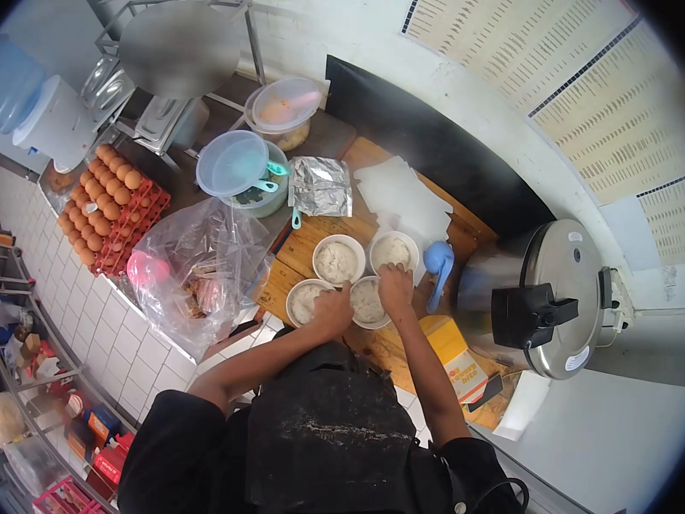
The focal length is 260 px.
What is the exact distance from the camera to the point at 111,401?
0.984m

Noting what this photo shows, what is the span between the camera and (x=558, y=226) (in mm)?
431

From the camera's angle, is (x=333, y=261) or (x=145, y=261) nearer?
(x=145, y=261)

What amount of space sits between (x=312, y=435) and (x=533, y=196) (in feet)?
2.329

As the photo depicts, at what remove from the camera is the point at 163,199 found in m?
0.578

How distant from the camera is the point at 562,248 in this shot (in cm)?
41.3

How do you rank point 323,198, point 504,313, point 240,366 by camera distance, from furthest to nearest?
point 323,198
point 504,313
point 240,366

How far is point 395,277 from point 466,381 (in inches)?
12.71

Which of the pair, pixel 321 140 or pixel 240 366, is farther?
pixel 321 140

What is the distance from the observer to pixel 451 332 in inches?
22.56

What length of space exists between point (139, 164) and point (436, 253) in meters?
0.930

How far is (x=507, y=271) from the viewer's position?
705 mm

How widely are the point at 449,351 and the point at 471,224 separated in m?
0.421

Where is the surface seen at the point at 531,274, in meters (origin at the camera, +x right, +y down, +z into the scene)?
(0.372, 0.031, 0.418)

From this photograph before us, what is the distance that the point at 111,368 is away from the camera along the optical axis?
1018 millimetres

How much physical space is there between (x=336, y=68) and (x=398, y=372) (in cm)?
82.3

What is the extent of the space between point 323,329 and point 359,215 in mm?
369

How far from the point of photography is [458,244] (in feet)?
2.455

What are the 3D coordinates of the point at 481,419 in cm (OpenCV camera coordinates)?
(48.1, 53.5, 67.3)

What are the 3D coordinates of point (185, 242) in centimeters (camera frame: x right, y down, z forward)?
(-37.8, -3.9, 55.6)

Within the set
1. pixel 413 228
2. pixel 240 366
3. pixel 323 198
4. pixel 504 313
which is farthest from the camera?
pixel 413 228

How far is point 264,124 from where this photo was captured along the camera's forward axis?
0.556 m

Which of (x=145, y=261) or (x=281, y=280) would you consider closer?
(x=145, y=261)
